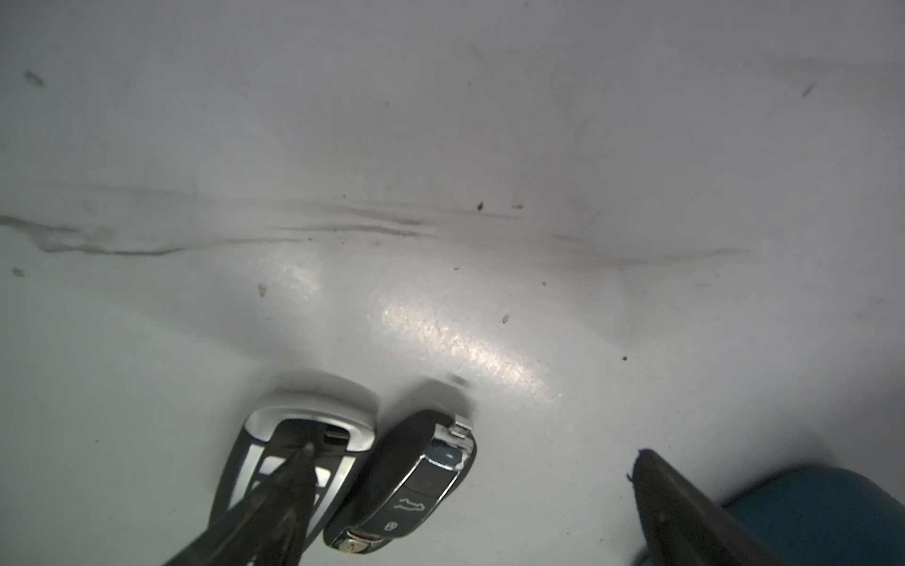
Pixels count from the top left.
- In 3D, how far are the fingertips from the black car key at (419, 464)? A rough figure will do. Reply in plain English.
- The gap is 2 cm.
